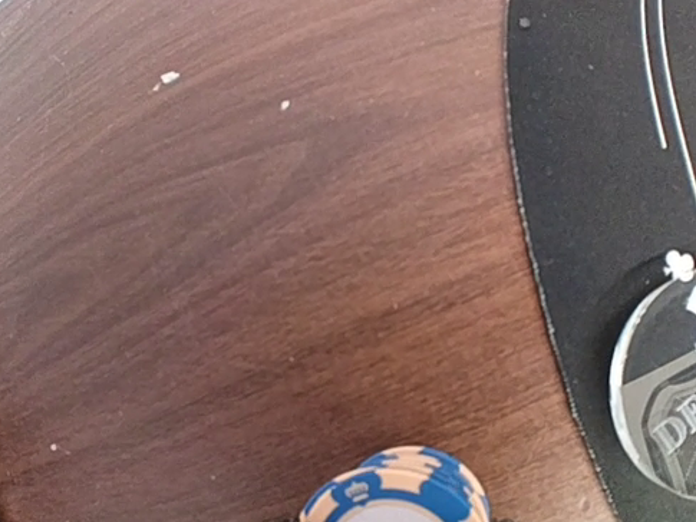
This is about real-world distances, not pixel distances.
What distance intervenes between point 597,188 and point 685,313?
41 mm

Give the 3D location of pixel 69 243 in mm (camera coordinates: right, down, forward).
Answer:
(-105, -8, 162)

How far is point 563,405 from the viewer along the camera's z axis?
0.109 meters

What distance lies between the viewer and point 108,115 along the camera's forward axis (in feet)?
0.568

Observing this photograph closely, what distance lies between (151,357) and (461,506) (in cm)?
10.4

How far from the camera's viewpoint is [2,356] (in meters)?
0.161

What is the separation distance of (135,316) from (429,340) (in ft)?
0.307

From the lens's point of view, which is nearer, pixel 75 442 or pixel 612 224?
pixel 612 224

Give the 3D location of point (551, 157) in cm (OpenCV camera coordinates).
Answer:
(5.6, -3.0, 12.4)

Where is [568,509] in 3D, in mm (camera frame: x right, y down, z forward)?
(55, 63, 102)

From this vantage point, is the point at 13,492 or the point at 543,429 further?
the point at 13,492

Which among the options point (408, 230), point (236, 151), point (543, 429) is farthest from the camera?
point (236, 151)

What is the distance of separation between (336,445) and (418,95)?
4.08 inches

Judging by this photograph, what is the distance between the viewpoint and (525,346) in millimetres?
115

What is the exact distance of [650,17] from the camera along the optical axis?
0.126 metres

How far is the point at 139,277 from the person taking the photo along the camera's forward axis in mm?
149

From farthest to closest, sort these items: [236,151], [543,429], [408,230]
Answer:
[236,151], [408,230], [543,429]

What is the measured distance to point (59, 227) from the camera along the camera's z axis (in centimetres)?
16.6

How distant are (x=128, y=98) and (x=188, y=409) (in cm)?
12.2

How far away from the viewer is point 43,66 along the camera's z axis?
19.8 centimetres

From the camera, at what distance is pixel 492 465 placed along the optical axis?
4.33 inches

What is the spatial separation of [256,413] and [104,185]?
10.2 cm
